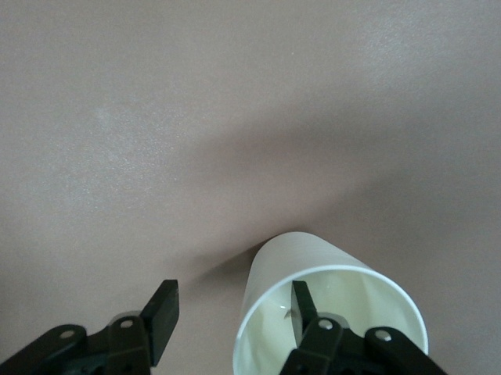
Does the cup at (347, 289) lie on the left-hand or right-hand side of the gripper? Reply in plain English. Horizontally, the cup at (347, 289) is offset from the gripper to the right.
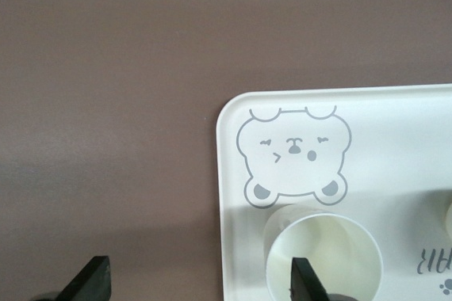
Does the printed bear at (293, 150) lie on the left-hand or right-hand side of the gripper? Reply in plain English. Horizontally, the printed bear at (293, 150) is offset from the gripper to the right.
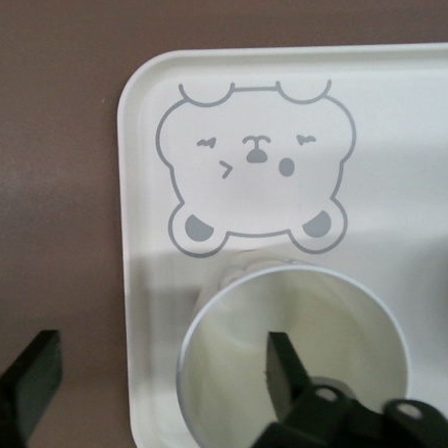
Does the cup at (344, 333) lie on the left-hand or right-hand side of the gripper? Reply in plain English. Horizontally, the cup at (344, 333) is offset from the gripper to the right.
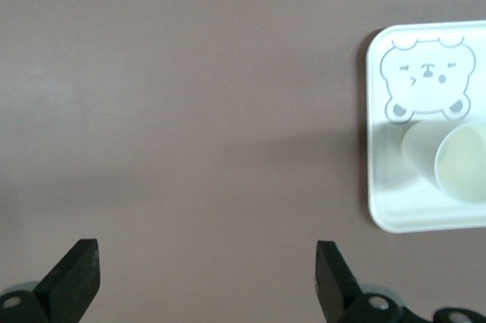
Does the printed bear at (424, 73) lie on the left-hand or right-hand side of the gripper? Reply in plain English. Horizontally, the printed bear at (424, 73) is offset from the gripper to the right.
